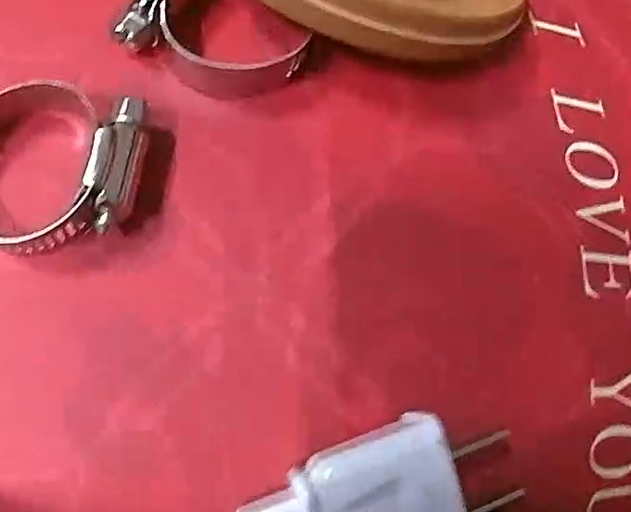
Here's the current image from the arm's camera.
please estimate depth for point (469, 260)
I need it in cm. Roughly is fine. Approximately 12 centimetres
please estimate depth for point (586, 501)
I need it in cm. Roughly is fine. Approximately 12 centimetres
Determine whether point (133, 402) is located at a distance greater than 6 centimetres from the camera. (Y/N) Y
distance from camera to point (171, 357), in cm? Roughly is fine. Approximately 11 centimetres
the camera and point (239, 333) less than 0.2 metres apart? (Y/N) Y
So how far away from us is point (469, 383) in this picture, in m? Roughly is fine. Approximately 0.12 metres
